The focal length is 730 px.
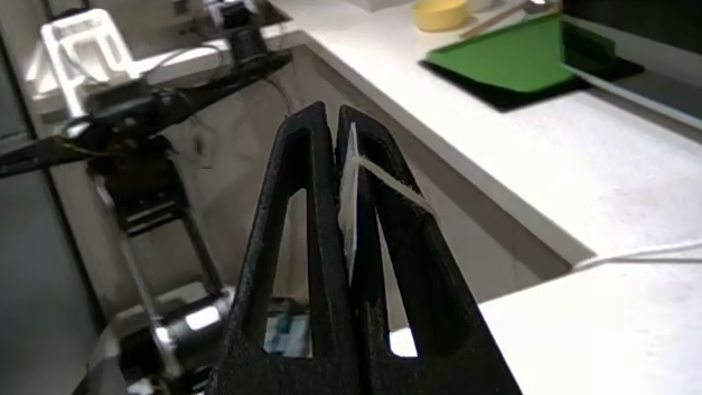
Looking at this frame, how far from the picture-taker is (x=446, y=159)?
1068mm

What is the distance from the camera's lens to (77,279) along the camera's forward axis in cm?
184.7

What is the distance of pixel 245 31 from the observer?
1.57m

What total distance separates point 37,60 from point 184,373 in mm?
812

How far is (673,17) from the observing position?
877 mm

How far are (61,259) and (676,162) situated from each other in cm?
146.7

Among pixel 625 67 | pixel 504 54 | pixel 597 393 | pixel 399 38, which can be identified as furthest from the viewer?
pixel 399 38

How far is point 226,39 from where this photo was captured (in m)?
1.57

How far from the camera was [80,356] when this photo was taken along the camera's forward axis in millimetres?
1936

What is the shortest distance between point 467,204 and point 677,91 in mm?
309

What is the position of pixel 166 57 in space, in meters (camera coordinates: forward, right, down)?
(1.656, -0.432, -0.326)

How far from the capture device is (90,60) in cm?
144.3

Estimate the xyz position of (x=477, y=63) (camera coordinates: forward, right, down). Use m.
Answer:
(1.228, 0.205, -0.222)

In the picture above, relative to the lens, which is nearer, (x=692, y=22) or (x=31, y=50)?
(x=692, y=22)

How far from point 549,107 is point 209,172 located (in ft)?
3.37

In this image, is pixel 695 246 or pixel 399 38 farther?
pixel 399 38

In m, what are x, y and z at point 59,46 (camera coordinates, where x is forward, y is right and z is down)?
(1.417, -0.591, -0.307)

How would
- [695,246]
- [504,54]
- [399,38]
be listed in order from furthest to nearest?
[399,38] → [504,54] → [695,246]

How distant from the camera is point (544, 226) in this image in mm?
839

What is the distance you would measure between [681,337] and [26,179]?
1499mm

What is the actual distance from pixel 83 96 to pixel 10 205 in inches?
18.66

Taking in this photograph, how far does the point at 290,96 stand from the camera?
1845 mm

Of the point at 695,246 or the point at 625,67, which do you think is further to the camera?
the point at 625,67
